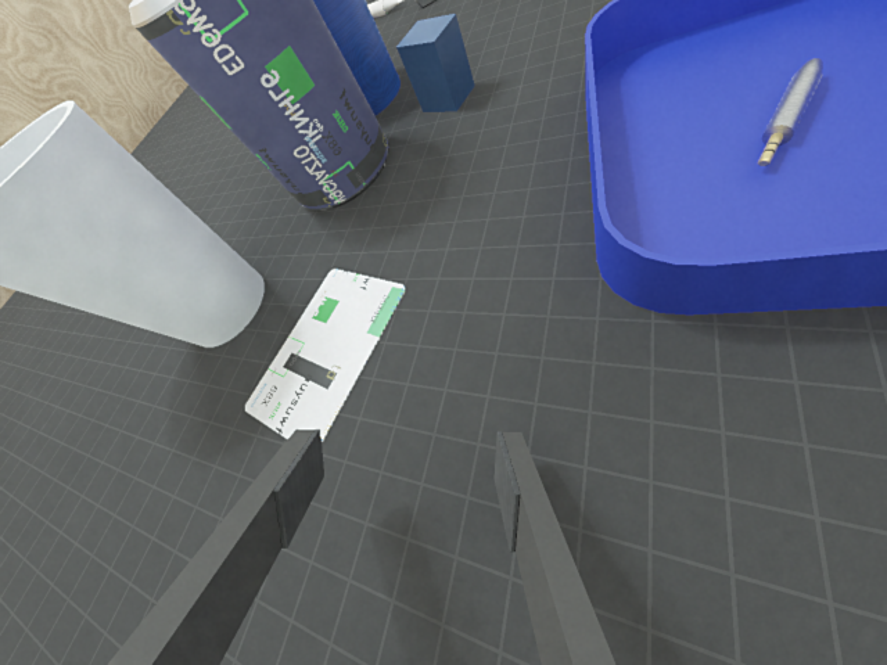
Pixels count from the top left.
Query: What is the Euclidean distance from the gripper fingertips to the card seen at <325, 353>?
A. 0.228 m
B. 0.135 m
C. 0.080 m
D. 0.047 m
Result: C
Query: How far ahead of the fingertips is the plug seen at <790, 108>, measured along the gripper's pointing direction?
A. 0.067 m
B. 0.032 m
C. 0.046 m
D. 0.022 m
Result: C
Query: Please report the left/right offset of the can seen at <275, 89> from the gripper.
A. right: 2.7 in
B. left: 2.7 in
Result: B
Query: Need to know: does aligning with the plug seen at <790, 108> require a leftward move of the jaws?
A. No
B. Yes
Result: A
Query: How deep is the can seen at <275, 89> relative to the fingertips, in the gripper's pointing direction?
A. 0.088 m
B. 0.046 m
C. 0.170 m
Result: A
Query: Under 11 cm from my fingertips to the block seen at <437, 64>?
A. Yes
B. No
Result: B
